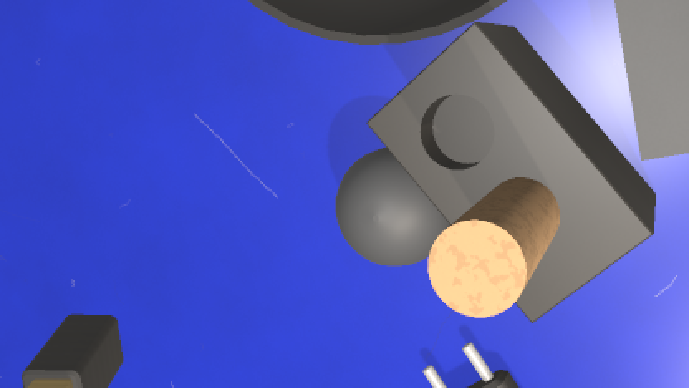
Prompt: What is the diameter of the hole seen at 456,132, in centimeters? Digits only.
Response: 2.2

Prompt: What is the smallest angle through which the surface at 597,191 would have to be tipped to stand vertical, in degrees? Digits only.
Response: 90

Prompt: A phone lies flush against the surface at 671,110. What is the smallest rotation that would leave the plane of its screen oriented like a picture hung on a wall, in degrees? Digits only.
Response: 90

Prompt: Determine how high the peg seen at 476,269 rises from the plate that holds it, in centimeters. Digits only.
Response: 6.1

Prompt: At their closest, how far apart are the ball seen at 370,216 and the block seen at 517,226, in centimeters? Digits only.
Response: 0.5

